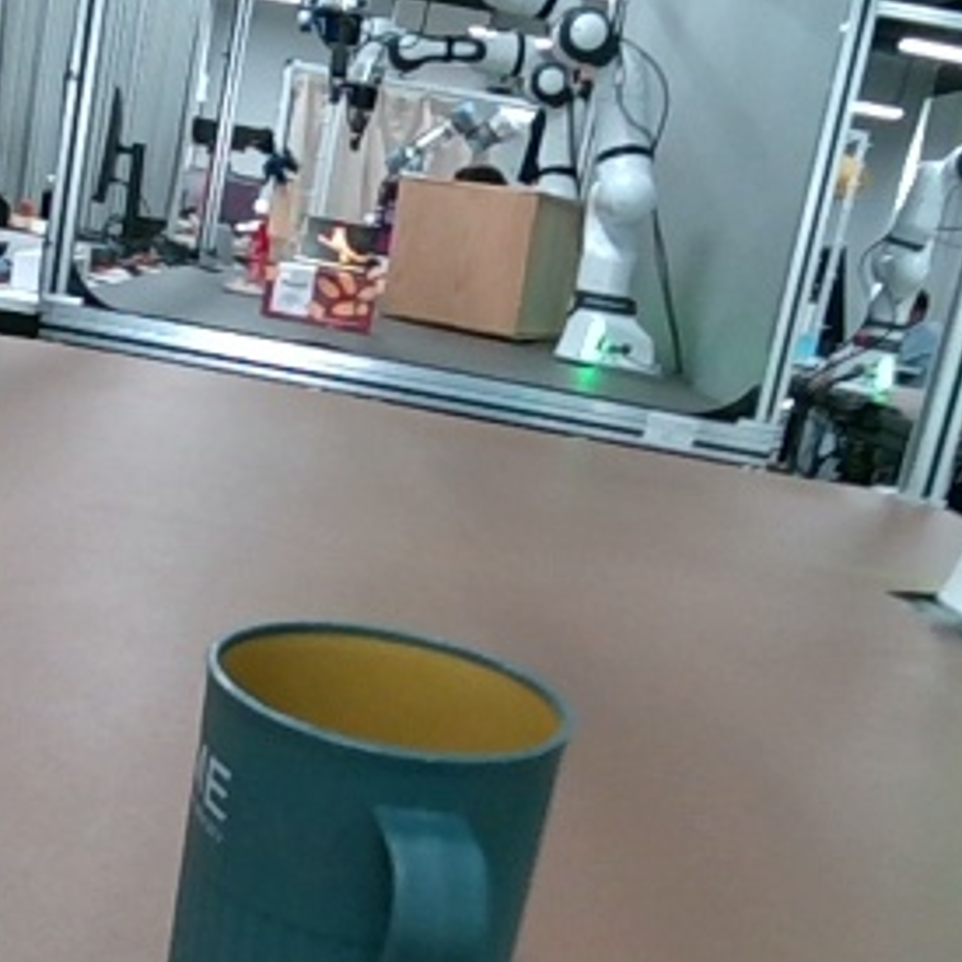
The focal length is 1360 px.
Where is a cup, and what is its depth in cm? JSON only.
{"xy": [376, 767], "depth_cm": 25.6}
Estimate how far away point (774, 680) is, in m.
0.70
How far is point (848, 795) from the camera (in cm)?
55.2
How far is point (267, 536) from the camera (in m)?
0.82
